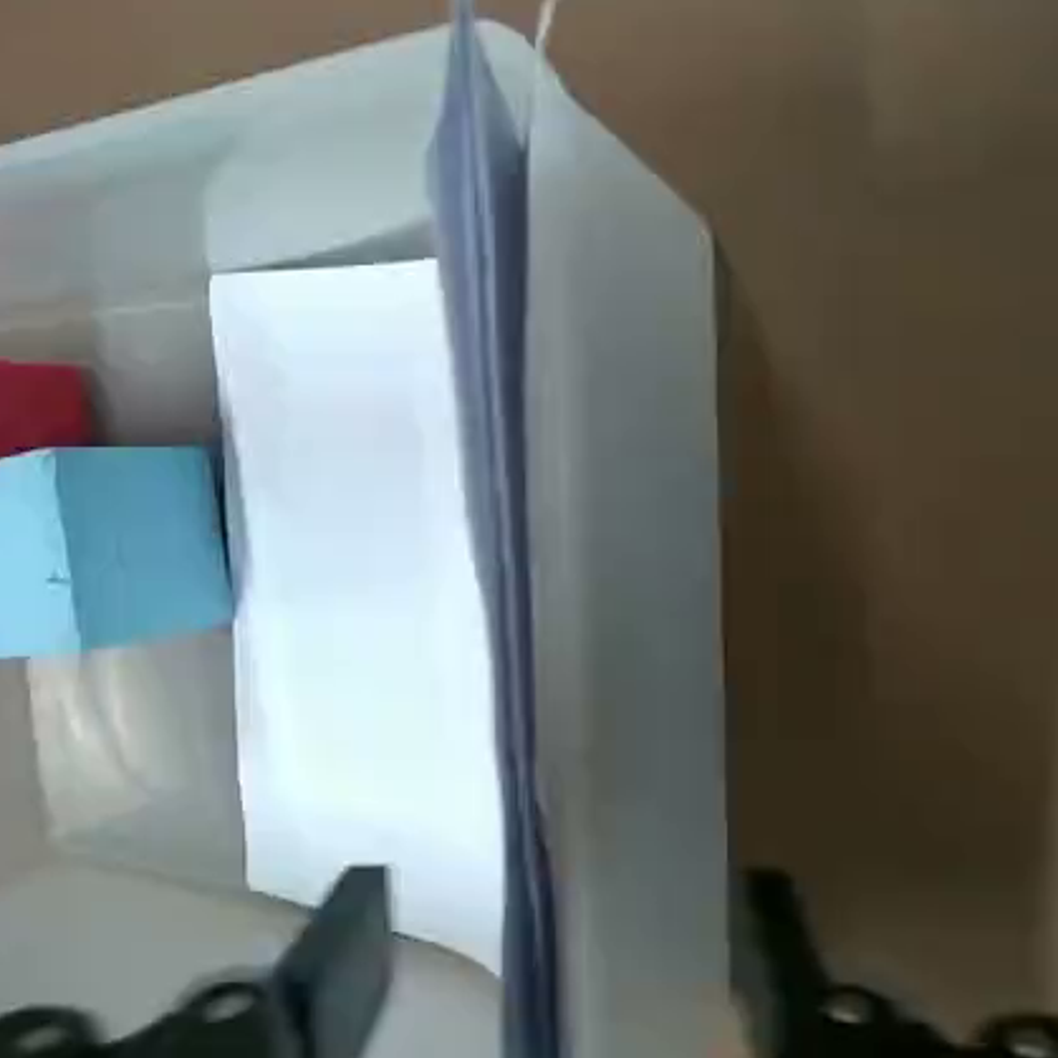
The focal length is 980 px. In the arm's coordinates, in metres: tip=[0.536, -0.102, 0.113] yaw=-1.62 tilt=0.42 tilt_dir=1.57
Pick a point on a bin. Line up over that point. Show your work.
Bin: at (23, 829)
Going straight down, the gripper lands at: (568, 909)
Error right in the picture ≈ -0.311 m
Error up in the picture ≈ -0.078 m (measured parallel to the ground, though from here the point appears above the landing spot)
Picture right, in the arm's axes = (cos(yaw), sin(yaw)) = (cos(-1.62), sin(-1.62)) = (-0.049, -0.999)
Picture up, in the arm's axes = (-sin(yaw), cos(yaw)) = (0.999, -0.049)
Move = error right × picture right + error up × picture up = -0.311 × (-0.049, -0.999) + (-0.078) × (0.999, -0.049) = (-0.063, 0.315) m
Goal = tip + move = (0.536, -0.102) + (-0.063, 0.315) = (0.473, 0.213) m
Length of the move = √((-0.063)² + 0.315²) = 0.321 m
Lined up to begin with (within 0.02 m)? 0.321 ≥ 0.02, so no
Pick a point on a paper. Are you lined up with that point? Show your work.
Paper: at (359, 627)
Going straight down, the gripper lands at: (568, 909)
Error right in the picture ≈ -0.137 m
Error up in the picture ≈ 0.016 m
Picture right, in the arm's axes = (cos(yaw), sin(yaw)) = (cos(-1.62), sin(-1.62)) = (-0.049, -0.999)
Picture up, in the arm's axes = (-sin(yaw), cos(yaw)) = (0.999, -0.049)
Move = error right × picture right + error up × picture up = -0.137 × (-0.049, -0.999) + 0.016 × (0.999, -0.049) = (0.023, 0.136) m
Goal = tip + move = (0.536, -0.102) + (0.023, 0.136) = (0.559, 0.034) m
Length of the move = √(0.023² + 0.136²) = 0.138 m
Lined up (within 0.02 m)? 0.138 ≥ 0.02, so no
